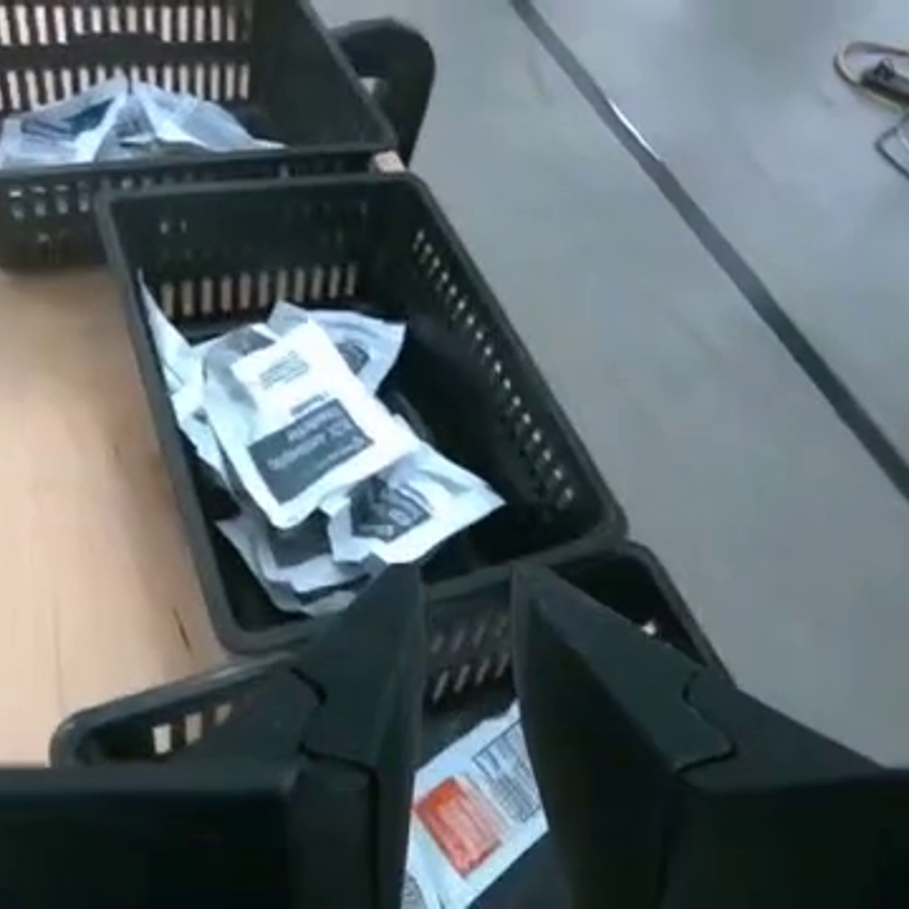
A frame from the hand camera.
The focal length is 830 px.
### Tell me the width of the orange label in the real world.
0.021 metres

### Based on this photo, what's the distance between the orange label near (x=458, y=819) and the white packet near (x=306, y=433)?
0.115 metres

